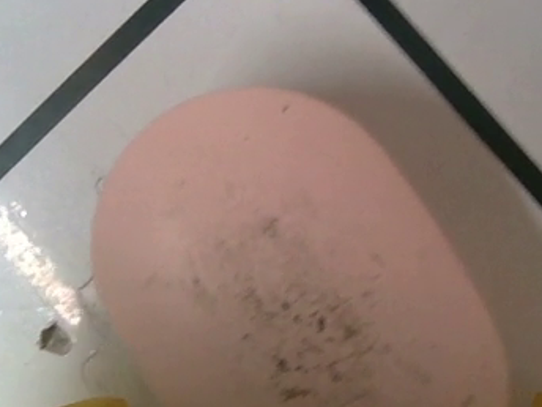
> What is the direct line distance between the spot at pixel 519,150 and the pink case @ 303,311? (in millimetres)
approx. 44 millimetres
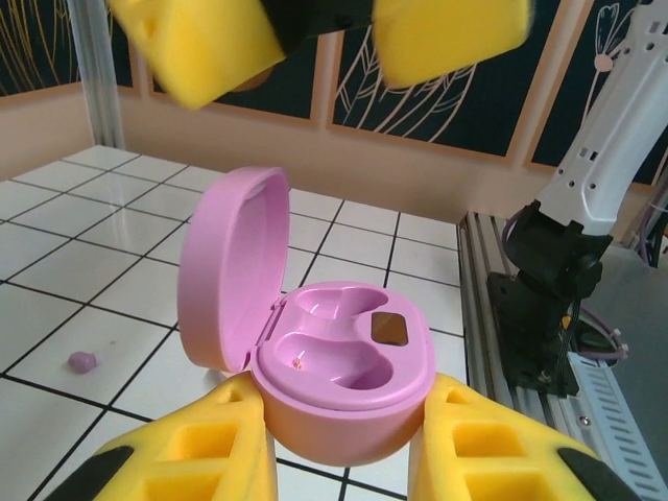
> What is the direct line distance between the spot at pixel 261,124 and the open purple case @ 344,360? (in millimetres)
approx. 739 millimetres
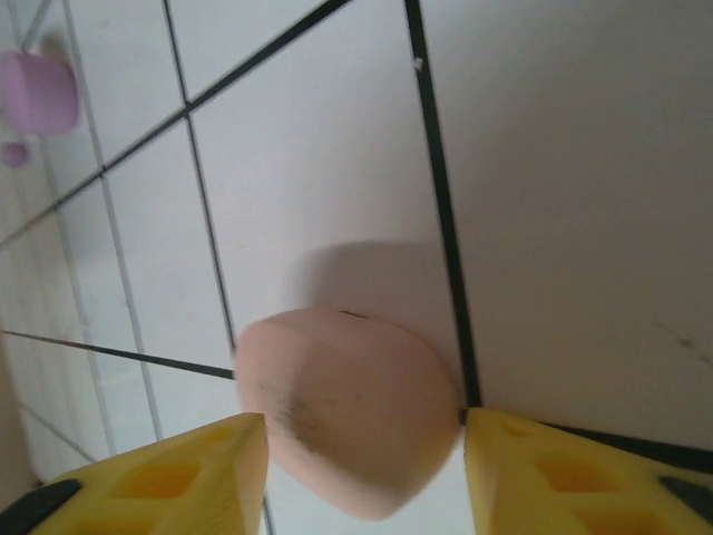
> What is the direct line distance between the pink case @ 352,412 and the spot at pixel 145,463? (in millimetres)
approx. 38 millimetres
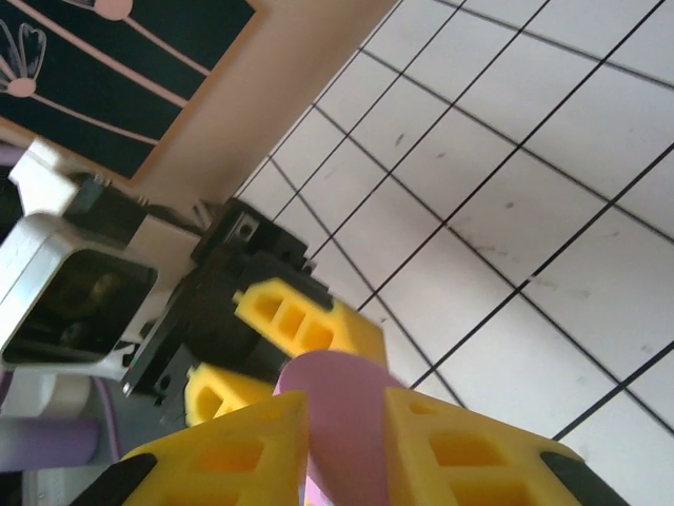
> What is the direct line distance between the spot at pixel 576,45 and the spot at pixel 472,69? (in millimetres)
approx. 102 millimetres
